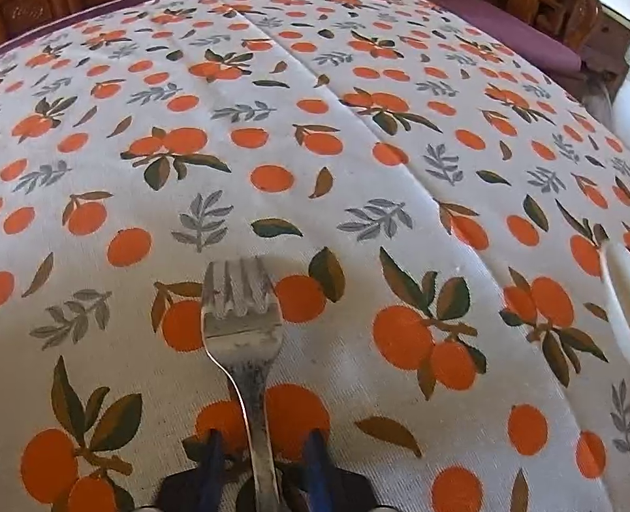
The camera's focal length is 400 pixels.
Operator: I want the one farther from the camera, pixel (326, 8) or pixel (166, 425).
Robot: Depth comparison of pixel (326, 8) and pixel (166, 425): the farther is pixel (326, 8).
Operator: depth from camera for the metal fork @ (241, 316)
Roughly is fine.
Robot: The metal fork @ (241, 316) lies at roughly 13 centimetres from the camera.
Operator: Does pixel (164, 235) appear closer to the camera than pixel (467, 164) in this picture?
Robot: Yes
